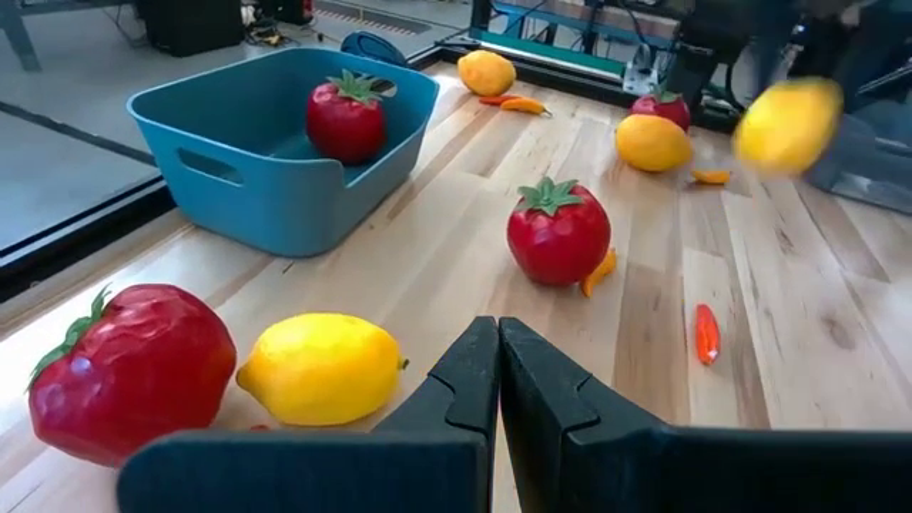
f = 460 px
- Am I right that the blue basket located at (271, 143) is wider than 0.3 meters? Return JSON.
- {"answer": false}
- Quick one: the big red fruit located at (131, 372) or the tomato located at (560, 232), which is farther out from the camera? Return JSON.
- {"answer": "tomato"}
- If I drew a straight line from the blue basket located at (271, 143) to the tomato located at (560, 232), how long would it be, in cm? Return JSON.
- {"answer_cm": 27.0}
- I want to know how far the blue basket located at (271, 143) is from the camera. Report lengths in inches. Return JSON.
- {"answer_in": 15.9}
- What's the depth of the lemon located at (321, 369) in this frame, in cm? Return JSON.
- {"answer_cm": 19.2}
